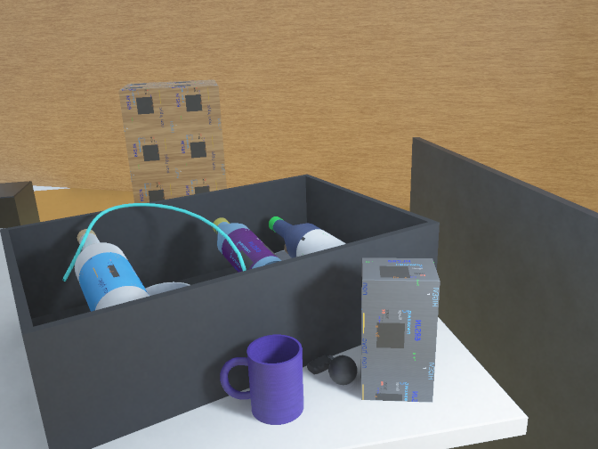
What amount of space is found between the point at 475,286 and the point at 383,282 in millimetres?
714

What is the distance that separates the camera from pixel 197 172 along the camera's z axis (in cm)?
269.6

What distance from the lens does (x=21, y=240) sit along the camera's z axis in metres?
0.90

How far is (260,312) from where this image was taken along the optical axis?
0.71 m

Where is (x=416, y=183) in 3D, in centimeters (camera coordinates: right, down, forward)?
(34.9, -12.2, 156.9)

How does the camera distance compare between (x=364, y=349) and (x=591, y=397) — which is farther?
(x=591, y=397)

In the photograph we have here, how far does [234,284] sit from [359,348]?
0.25m

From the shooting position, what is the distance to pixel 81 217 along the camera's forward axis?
0.94 metres

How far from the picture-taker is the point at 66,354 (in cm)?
59.0

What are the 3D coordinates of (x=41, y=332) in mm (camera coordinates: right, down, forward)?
(-275, 115, 570)

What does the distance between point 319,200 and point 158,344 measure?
562 mm

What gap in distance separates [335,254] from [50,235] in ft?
1.66

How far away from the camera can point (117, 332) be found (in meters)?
0.61

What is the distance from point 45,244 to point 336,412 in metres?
0.58

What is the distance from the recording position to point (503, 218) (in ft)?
3.70

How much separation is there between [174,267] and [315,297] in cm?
40.4

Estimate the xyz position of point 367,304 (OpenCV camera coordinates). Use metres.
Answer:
(0.085, 0.098, 0.655)

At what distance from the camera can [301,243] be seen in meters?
0.95

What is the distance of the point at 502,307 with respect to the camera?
116.5 cm
